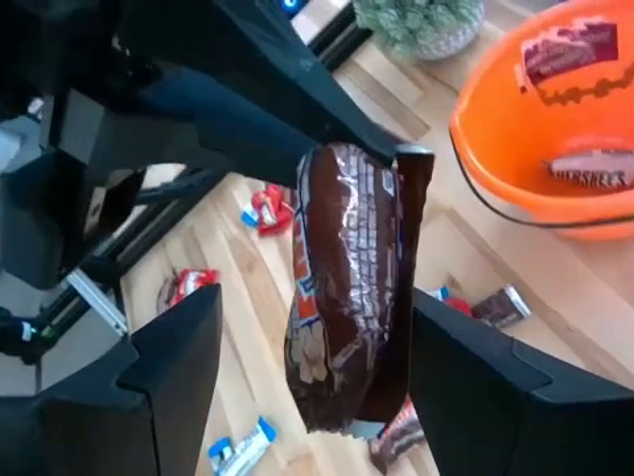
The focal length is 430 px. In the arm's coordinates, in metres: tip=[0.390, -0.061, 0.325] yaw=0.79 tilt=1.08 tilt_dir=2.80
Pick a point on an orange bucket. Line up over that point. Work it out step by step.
Orange bucket: pixel (571, 146)
Going straight down, the gripper lands at: (555, 439)
Error right in the picture ≈ 0.088 m
Error up in the picture ≈ 0.231 m
Picture right, in the arm's axes = (cos(yaw), sin(yaw)) = (cos(0.79), sin(0.79)) = (0.704, 0.710)
Picture up, in the arm's axes = (-sin(yaw), cos(yaw)) = (-0.710, 0.704)
Move = error right · picture right + error up · picture up = 0.088 · (0.704, 0.710) + 0.231 · (-0.710, 0.704) = (-0.102, 0.225) m
Target = tip + move = (0.390, -0.061) + (-0.102, 0.225) = (0.288, 0.164) m
Distance to move = √((-0.102)² + 0.225²) = 0.247 m
Lined up already (within 0.02 m)? 0.247 ≥ 0.02, so no
